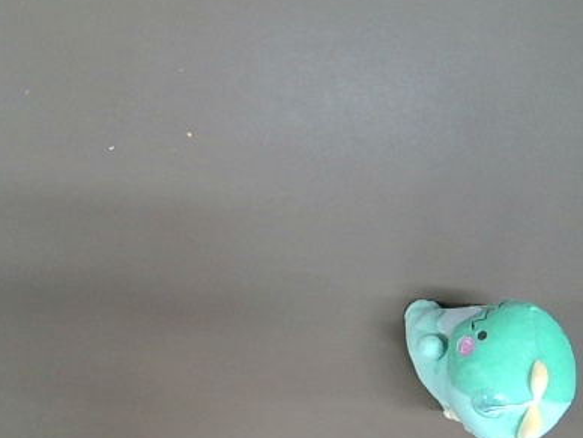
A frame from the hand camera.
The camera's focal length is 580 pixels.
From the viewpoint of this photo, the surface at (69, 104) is 57.8 centimeters away.
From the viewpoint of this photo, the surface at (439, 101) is 59.4 centimeters away.
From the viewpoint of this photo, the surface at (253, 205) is 59.9 centimeters away.
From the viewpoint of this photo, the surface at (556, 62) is 59.4 centimeters away.
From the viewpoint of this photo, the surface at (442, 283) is 61.9 centimeters away.
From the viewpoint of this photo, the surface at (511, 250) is 61.8 centimeters away.
